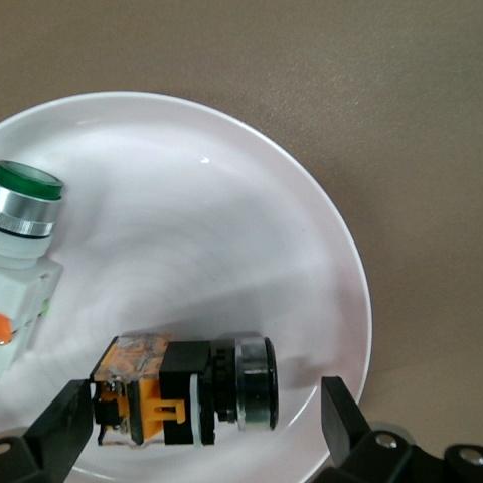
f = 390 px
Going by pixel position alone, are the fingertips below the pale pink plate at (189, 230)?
yes
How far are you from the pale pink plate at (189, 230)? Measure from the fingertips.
65 mm
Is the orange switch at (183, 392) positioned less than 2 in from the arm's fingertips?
yes
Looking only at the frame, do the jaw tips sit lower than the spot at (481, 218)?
yes
